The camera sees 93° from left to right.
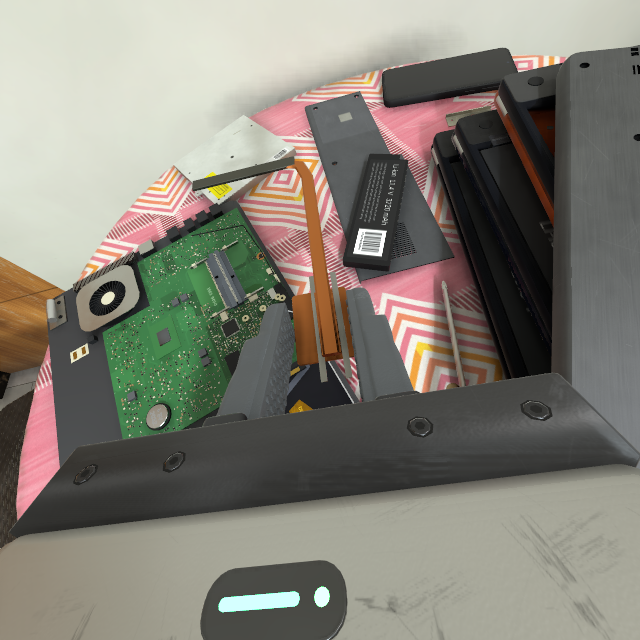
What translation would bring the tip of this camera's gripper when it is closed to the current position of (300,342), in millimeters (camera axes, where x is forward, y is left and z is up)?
(1, 10, -15)

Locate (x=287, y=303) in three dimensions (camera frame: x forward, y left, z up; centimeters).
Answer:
(28.4, 3.1, 1.6)

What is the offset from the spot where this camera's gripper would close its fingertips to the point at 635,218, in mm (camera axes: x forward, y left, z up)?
(23, -184, 56)

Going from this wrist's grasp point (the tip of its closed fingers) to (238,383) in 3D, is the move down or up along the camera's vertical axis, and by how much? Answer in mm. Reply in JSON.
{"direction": "down", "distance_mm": 25}

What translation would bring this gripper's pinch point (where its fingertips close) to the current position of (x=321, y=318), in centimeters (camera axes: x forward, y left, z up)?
(0.0, -0.1, -0.3)

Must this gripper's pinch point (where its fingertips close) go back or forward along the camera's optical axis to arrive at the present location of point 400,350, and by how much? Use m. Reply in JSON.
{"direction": "forward", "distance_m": 0.110}

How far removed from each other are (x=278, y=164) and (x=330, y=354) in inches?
5.57

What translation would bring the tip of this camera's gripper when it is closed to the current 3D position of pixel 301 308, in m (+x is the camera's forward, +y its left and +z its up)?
(0.009, 0.010, 0.003)

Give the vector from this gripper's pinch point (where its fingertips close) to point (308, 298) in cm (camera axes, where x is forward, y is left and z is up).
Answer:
(1.1, 0.6, 0.8)

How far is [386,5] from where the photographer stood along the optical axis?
1.285 feet

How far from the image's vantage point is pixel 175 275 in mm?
330

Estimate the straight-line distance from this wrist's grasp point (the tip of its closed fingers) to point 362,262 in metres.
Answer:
0.15

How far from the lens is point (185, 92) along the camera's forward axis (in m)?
0.44

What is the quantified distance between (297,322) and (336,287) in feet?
0.09

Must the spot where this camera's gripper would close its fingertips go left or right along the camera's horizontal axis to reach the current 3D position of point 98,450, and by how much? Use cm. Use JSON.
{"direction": "left", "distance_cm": 5.2}

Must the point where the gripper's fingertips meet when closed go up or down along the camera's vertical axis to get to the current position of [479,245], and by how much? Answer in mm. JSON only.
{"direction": "up", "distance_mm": 61}

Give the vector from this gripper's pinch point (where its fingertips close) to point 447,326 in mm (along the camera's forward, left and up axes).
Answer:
(111, -112, -9)

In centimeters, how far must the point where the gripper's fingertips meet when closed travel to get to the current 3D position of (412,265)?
17.3

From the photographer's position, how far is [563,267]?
17.8 cm

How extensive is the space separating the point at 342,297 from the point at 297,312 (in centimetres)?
2.5
